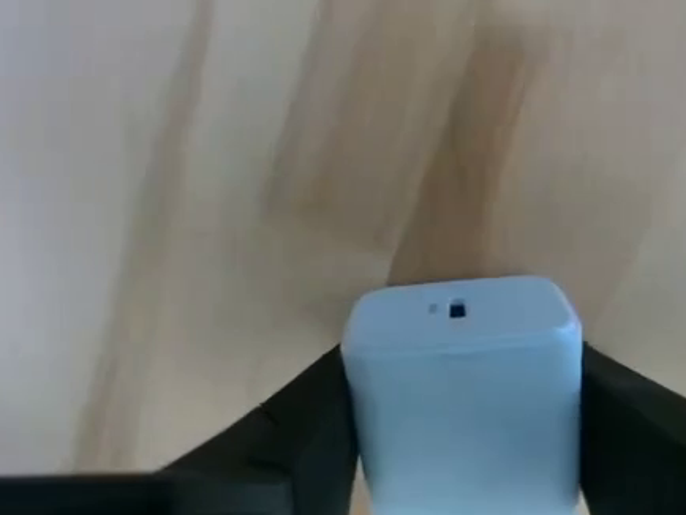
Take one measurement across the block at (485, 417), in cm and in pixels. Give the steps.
Actual size ≈ 3.6 cm
Edges: (355, 423), (580, 414)
Apparent size = √((580 − 355)² + (423 − 414)²) = 225 px
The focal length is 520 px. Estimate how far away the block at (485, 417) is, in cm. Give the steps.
Distance = focal length × actual size / apparent size = 520 × 3.6 / 225 = 8.3 cm
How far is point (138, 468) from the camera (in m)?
0.119
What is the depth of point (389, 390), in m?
0.080
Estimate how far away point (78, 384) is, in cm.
11.1
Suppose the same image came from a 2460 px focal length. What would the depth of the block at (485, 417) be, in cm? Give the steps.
Distance = focal length × actual size / apparent size = 2460 × 3.6 / 225 = 39.4 cm
